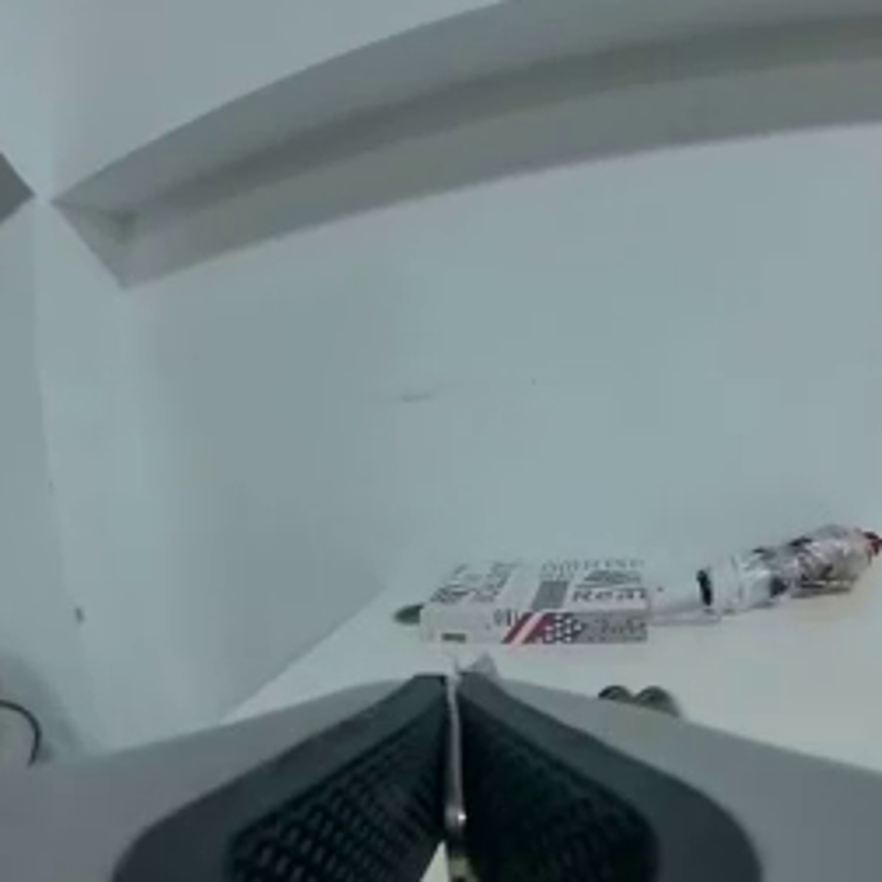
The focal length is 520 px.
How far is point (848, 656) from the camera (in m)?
0.392
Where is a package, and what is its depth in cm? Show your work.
Position in the image: (565, 600)
Edges: (428, 601), (645, 601)
Size in the image = 645 − 428 = 217 px
True size ≈ 25.2 cm
Depth = focal length × true size ÷ size in the image = 520 × 25.2 ÷ 217 = 60.4 cm
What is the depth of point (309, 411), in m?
0.817
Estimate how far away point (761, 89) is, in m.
0.575
